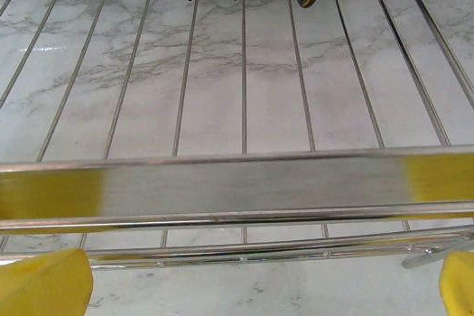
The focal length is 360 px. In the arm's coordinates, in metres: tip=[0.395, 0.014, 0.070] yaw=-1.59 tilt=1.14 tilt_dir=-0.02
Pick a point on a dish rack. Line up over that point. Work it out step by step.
Dish rack: at (244, 191)
Going straight down, the gripper lands at: (265, 269)
Gap right in the picture ≈ -0.002 m
Gap up in the picture ≈ -0.006 m, ignoring height (the point only appears above the landing spot because of the viewpoint)
Picture right, in the arm's axes = (cos(yaw), sin(yaw)) = (cos(-1.59), sin(-1.59)) = (-0.019, -1.000)
Picture up, in the arm's axes = (-sin(yaw), cos(yaw)) = (1.000, -0.019)
Move = gap right × picture right + gap up × picture up = -0.002 × (-0.019, -1.000) + (-0.006) × (1.000, -0.019) = (-0.006, 0.002) m
Target = tip + move = (0.395, 0.014) + (-0.006, 0.002) = (0.389, 0.016) m
Distance to move = √((-0.006)² + 0.002²) = 0.006 m
Lined up already (within 0.02 m)? 0.006 < 0.02, so yes
